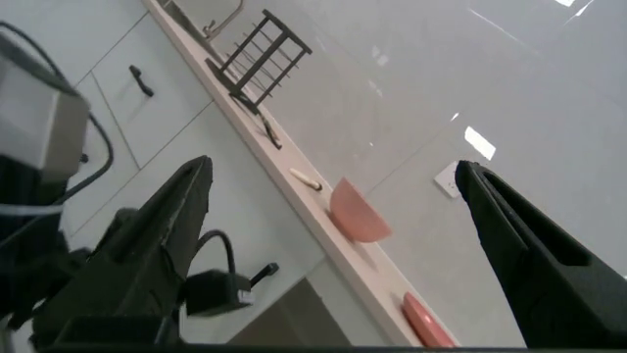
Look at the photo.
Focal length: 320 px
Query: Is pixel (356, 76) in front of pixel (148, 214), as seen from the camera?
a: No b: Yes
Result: a
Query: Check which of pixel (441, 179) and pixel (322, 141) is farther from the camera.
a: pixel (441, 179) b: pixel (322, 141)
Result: b
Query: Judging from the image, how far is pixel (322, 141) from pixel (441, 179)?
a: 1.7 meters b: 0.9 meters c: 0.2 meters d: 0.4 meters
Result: d
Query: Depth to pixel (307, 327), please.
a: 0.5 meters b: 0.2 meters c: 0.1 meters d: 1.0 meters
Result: a
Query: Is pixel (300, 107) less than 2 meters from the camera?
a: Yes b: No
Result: a
